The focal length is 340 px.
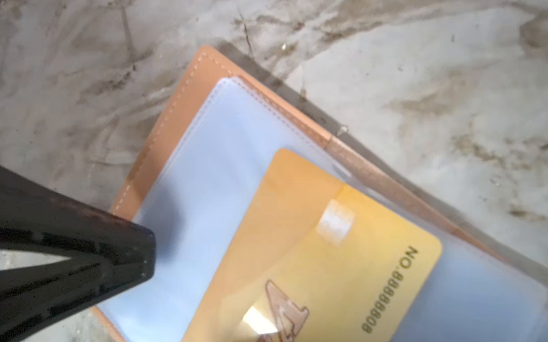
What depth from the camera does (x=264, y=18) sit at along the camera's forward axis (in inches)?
5.17

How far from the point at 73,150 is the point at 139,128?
0.117ft

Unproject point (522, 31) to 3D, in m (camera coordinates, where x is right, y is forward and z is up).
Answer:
(0.073, 0.101, 0.037)

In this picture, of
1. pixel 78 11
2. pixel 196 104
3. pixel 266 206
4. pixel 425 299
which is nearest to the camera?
pixel 425 299

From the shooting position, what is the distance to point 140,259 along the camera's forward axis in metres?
0.109

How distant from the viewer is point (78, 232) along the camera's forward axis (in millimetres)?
95

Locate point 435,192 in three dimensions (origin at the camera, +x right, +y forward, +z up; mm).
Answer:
(49, 102, -6)

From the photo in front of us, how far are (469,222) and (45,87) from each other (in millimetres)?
182

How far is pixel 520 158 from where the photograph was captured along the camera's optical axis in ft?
0.313

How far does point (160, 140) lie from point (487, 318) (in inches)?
4.69

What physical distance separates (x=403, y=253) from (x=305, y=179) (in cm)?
3.4

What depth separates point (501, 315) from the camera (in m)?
0.082

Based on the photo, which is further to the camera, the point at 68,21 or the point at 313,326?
the point at 68,21

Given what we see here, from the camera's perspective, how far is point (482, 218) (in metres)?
0.096

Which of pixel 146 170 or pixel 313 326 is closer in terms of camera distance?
pixel 313 326

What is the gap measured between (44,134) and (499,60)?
182 mm

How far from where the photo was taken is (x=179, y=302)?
0.381 feet

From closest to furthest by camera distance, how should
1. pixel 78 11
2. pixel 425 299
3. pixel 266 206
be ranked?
pixel 425 299 < pixel 266 206 < pixel 78 11

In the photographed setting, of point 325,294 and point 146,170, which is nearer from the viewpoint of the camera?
point 325,294

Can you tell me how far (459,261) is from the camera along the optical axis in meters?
0.087

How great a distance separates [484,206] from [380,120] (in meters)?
0.039

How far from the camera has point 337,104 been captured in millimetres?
117

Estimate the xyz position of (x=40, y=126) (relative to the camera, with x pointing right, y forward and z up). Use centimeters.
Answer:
(-10.7, 16.3, 1.8)
